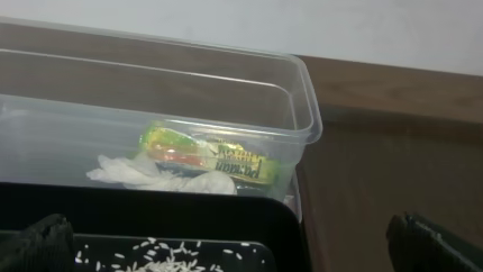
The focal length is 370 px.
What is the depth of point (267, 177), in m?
0.28
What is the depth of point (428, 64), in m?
0.62
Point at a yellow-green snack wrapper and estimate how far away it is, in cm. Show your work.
Position in the image: (183, 152)
Endpoints: (141, 142), (277, 170)
Span in the image = sqrt((277 - 141)**2 + (170 - 142)**2) = 139 px
Actual span ~ 10.1 cm
Distance = focal length * actual span / span in the image = 370 * 10.1 / 139 = 26.9 cm
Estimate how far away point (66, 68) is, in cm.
37.9
